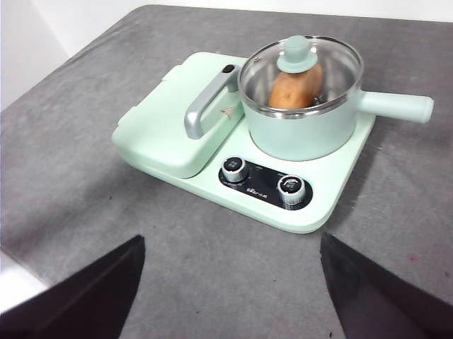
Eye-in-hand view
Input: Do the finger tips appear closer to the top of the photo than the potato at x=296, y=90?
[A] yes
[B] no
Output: B
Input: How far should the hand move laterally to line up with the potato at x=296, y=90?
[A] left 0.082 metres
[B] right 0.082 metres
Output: B
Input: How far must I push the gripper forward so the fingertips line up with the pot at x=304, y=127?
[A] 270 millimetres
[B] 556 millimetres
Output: A
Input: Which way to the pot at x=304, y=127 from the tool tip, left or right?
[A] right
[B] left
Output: A
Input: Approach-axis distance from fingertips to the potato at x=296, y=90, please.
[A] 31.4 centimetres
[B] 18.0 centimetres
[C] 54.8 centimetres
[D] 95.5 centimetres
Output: A
